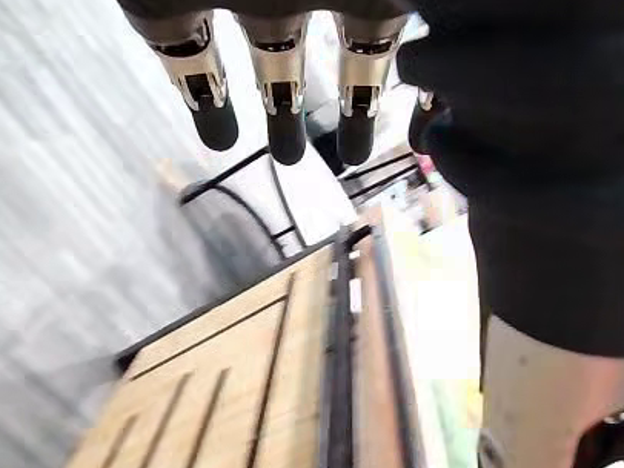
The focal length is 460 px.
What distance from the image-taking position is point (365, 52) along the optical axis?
0.141 meters

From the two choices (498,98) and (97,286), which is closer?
(498,98)

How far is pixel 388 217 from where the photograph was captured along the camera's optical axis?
668mm

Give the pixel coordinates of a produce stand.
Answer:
(212, 454)

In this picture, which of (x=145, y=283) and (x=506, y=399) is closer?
(x=506, y=399)

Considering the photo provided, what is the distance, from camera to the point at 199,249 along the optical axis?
4.614ft

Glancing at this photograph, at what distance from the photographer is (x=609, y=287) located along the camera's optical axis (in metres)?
0.064

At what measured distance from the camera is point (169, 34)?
107mm

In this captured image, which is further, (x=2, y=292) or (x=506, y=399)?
(x=2, y=292)

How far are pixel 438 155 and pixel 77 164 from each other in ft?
3.937

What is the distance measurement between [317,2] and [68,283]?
954mm

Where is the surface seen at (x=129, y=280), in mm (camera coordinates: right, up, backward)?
(-409, -106, -1056)

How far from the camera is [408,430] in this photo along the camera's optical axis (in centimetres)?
30.2

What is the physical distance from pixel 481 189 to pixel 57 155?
118.1 cm

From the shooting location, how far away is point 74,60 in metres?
1.361

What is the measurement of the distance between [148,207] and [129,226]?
132mm

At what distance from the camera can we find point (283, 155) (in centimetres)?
19.9

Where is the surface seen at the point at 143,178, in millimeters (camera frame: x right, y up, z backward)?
(-475, 154, -1349)
